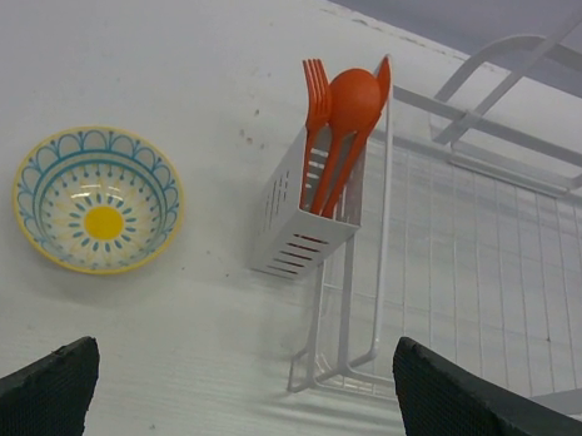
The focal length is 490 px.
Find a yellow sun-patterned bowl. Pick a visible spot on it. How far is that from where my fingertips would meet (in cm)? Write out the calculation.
Where the fingertips would meet: pixel (240, 371), depth ≈ 14.8 cm
Yellow sun-patterned bowl: pixel (97, 193), depth ≈ 39.7 cm
Ahead = object depth − fingertip depth = 39.7 − 14.8 = 24.9 cm
Right of the fingertips ≈ -13.1 cm
Down from the fingertips ≈ -10.4 cm
Distance = √(ahead² + right² + down²) = √(24.9² + (-13.1)² + (-10.4)²) = 30.0 cm
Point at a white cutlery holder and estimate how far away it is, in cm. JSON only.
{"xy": [297, 239], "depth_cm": 36.5}
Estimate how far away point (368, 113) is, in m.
0.337
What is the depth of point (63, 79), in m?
0.442
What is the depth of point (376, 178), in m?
0.515
